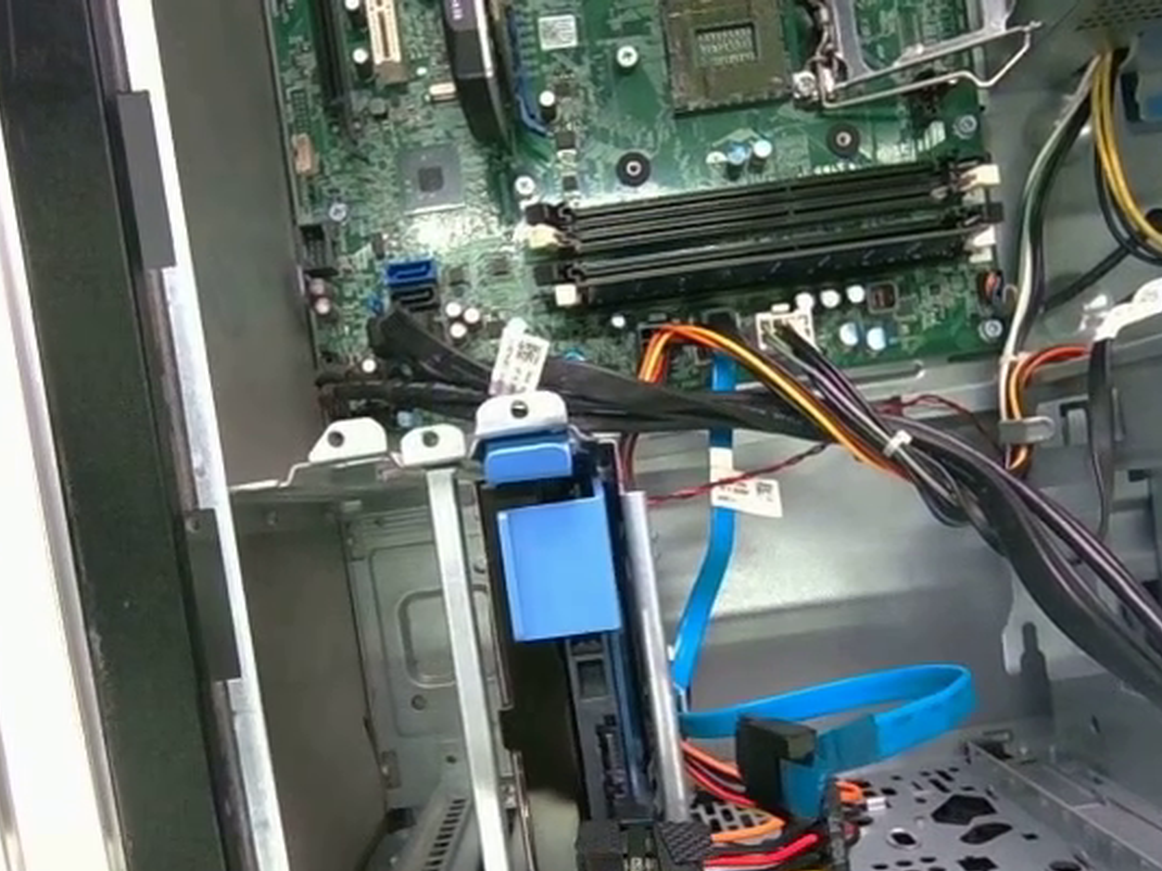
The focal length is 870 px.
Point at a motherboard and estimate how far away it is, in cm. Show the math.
Pixel: (576, 172)
Edges: (296, 185), (989, 185)
Apparent size = 989 - 296 = 693 px
Real size ~ 24.0 cm
Distance from the camera = focal length * real size / apparent size = 870 * 24.0 / 693 = 30.1 cm
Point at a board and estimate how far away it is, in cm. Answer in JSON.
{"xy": [398, 183], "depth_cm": 30.4}
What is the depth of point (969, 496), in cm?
24.9
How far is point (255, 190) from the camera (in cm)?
25.8
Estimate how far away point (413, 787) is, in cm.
32.3
